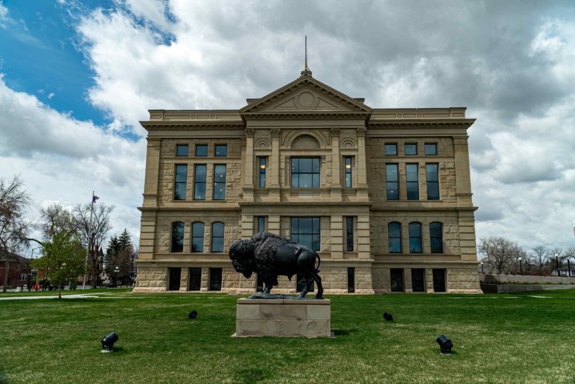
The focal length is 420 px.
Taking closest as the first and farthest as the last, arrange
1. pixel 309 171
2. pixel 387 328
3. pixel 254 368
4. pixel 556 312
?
pixel 254 368
pixel 387 328
pixel 556 312
pixel 309 171

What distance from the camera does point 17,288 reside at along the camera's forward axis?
70375mm

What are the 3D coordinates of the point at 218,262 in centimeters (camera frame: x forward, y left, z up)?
(3897, 645, -653)

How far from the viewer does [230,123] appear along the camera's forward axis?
40.5 meters

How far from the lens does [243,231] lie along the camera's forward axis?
36594mm

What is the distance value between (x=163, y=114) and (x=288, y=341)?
34036 millimetres

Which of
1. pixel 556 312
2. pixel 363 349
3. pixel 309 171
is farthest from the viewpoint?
pixel 309 171

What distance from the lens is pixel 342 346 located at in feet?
38.8

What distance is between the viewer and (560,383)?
8289 mm

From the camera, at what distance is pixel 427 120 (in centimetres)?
3991

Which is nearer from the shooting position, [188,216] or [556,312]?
[556,312]

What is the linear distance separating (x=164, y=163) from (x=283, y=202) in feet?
42.5

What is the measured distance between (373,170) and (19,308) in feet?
97.6

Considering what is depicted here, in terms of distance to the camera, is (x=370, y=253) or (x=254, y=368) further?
(x=370, y=253)

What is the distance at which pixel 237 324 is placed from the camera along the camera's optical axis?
13352 mm

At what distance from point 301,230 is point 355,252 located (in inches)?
199

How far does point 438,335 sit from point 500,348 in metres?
2.43

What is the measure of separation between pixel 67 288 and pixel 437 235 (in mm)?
53581

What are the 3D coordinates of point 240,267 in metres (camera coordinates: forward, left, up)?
(14.23, 1.61, -2.58)

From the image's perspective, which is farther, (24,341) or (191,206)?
(191,206)

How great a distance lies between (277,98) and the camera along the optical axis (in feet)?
126

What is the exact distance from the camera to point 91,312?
2062 cm

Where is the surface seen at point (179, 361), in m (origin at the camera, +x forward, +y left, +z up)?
(10.22, 2.64, -4.14)
